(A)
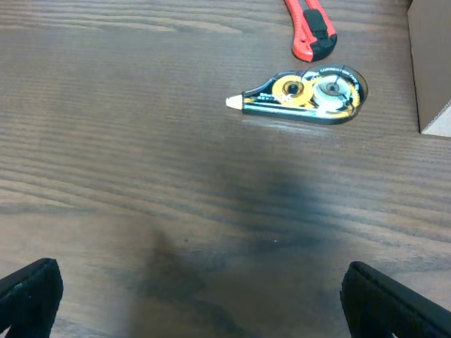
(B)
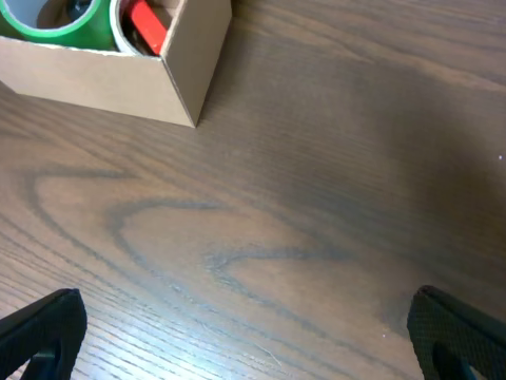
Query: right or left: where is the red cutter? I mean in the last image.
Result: left
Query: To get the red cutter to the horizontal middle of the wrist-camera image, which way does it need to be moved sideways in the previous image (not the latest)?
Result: left
